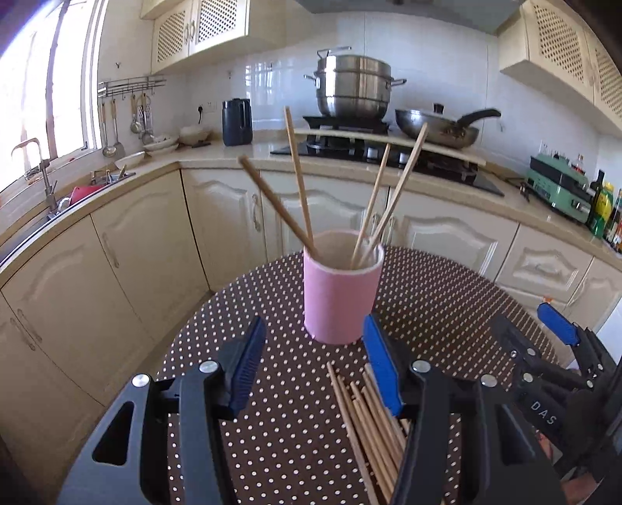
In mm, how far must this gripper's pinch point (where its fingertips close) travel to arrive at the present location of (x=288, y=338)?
161

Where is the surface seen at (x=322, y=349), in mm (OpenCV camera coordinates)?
(11, 104, 265)

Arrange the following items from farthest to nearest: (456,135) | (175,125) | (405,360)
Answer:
(175,125) > (456,135) > (405,360)

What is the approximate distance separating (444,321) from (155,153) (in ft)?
4.770

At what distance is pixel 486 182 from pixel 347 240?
0.688 metres

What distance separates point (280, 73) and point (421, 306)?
130.5 centimetres

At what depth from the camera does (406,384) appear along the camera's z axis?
0.233 feet

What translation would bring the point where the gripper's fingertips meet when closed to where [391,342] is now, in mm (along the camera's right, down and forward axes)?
(34, 1, -37)

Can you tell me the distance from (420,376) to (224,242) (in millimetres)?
1005

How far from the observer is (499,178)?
2.454 feet

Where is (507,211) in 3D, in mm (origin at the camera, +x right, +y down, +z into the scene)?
(525, -131, 479)

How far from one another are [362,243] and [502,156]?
1125 mm

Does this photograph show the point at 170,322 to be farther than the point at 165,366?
Yes

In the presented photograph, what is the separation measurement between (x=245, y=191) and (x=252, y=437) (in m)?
0.754

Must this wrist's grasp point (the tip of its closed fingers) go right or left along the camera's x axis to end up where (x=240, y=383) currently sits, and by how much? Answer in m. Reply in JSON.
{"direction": "left", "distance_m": 0.025}

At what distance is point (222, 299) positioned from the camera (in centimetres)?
32.4

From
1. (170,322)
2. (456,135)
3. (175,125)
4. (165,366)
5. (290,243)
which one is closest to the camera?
(165,366)

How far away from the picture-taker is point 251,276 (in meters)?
0.369

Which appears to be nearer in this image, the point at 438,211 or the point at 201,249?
the point at 438,211

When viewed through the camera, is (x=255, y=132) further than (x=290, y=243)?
Yes

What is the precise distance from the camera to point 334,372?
0.239 m

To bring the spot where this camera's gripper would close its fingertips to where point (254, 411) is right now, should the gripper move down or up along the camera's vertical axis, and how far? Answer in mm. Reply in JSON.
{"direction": "down", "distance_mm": 117}

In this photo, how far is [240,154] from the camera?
2.572ft

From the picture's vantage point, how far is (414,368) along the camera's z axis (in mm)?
74

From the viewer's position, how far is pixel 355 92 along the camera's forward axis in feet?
2.104

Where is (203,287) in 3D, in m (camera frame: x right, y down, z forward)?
(-0.582, 0.145, 1.167)

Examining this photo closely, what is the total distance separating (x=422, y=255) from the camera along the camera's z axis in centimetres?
42.9
